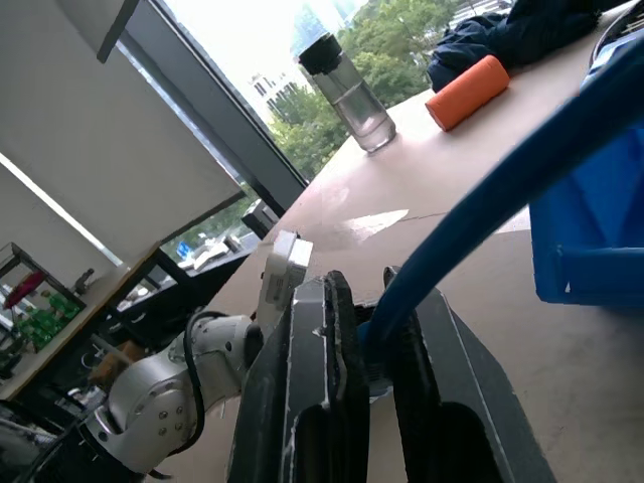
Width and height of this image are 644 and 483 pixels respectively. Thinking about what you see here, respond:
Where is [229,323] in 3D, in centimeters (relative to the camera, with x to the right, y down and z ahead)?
(-6.8, 6.4, 31.0)

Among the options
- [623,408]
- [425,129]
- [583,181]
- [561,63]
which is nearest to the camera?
[623,408]

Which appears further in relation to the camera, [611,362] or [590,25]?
[590,25]

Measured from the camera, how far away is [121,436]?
0.907ft

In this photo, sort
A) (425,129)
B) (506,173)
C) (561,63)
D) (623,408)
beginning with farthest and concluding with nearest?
(425,129)
(561,63)
(623,408)
(506,173)

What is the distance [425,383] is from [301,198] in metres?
0.71

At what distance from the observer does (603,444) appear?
0.17m

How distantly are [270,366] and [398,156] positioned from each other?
0.56m

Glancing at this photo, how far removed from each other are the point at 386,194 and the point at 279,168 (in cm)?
76.6

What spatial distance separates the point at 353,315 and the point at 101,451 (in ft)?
0.94

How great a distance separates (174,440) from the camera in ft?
0.95

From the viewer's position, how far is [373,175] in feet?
1.98

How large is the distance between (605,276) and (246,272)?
1.744 ft

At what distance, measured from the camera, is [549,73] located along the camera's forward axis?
477 millimetres

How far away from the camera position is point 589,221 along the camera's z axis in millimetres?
218

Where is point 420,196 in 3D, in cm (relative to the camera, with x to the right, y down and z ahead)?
(11.5, -5.1, 44.7)

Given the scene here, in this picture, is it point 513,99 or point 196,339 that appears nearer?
point 196,339

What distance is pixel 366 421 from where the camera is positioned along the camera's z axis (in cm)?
6.3

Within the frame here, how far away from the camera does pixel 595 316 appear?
0.691 ft

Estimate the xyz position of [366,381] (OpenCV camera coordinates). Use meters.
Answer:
(0.008, 0.023, 0.064)

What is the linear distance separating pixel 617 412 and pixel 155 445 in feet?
0.93

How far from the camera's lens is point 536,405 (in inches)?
7.85

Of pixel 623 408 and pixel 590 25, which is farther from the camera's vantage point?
pixel 590 25
